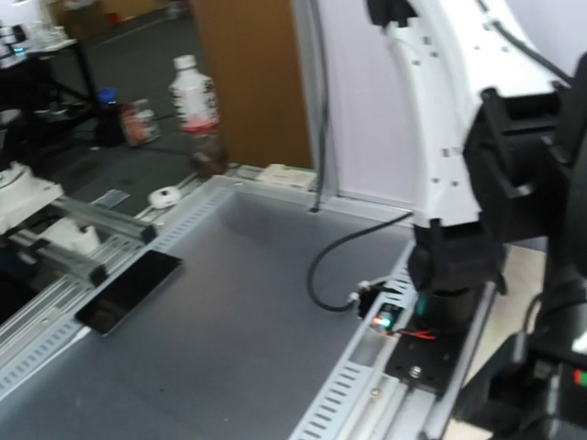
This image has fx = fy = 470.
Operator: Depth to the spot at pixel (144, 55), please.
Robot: 483.2 cm
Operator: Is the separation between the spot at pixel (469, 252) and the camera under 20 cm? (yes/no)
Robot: no
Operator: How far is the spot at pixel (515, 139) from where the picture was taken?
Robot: 23.6 cm
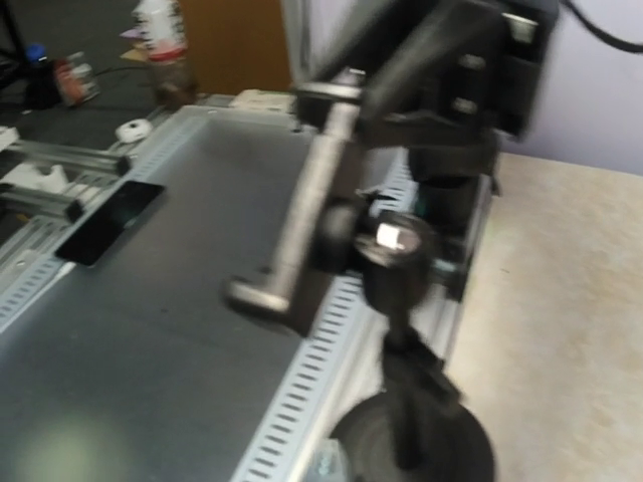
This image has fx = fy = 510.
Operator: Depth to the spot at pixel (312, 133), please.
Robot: 76.4 cm
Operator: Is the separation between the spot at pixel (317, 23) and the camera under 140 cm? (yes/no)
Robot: yes
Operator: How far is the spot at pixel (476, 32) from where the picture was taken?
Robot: 18.8 cm
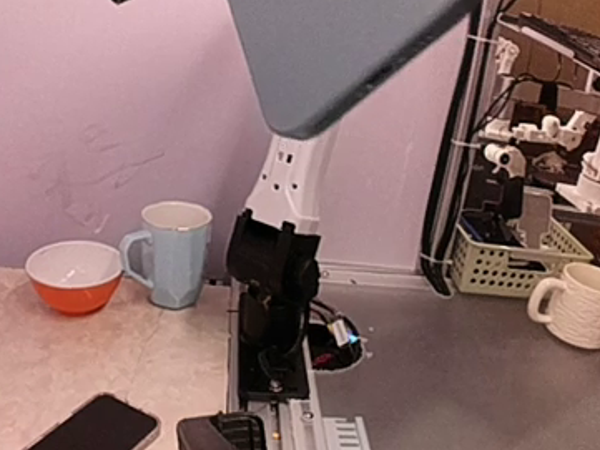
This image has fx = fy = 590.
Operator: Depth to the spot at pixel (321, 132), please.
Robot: 14.7 cm
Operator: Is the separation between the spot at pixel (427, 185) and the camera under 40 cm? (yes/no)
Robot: no
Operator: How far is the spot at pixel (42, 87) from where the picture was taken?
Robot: 71.0 cm
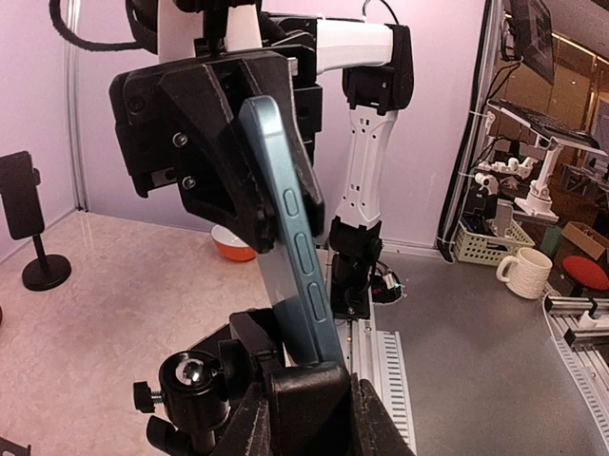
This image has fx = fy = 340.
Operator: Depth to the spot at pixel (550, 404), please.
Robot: 38.1 cm
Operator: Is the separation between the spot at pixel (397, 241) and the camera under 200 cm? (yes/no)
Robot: yes
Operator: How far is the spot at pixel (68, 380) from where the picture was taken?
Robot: 35.0 cm
